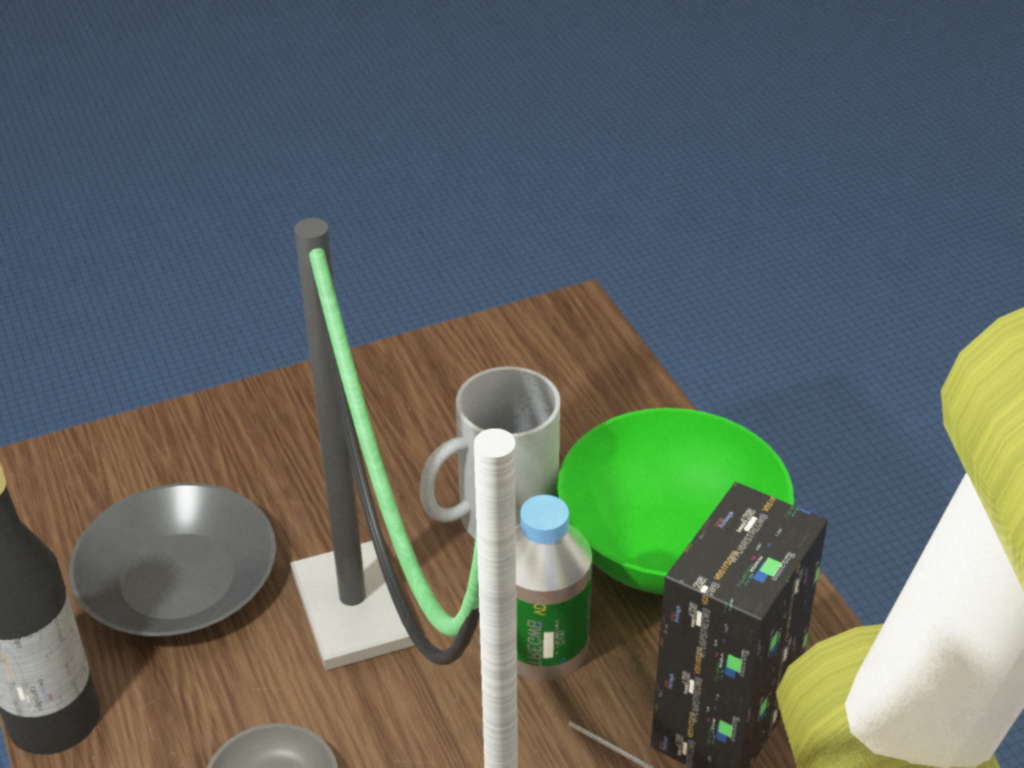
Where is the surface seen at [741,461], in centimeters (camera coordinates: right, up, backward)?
(16.8, -5.7, -117.8)

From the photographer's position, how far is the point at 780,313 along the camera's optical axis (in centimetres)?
235.1

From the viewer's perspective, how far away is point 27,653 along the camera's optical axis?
0.97m

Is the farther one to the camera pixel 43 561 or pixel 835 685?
pixel 43 561

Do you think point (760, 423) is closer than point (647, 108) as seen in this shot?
Yes

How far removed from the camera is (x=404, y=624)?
2.932 ft

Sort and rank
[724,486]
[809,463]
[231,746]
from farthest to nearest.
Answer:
[809,463], [724,486], [231,746]

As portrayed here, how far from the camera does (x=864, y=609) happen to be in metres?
1.94

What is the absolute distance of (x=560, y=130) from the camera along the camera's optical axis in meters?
2.71

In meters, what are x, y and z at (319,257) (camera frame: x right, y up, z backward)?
(-0.107, 0.071, -0.900)

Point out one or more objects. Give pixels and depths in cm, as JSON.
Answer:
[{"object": "plate", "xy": [172, 559], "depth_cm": 115.1}, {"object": "bowl", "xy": [659, 486], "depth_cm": 119.5}]

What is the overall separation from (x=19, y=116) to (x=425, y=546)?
6.124 ft

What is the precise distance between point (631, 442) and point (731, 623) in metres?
0.29

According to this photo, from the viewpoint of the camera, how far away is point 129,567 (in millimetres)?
1146

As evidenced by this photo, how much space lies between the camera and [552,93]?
110.31 inches

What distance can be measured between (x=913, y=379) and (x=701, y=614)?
1399 millimetres

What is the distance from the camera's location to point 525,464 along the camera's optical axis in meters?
1.11

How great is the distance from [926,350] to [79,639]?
5.095 ft
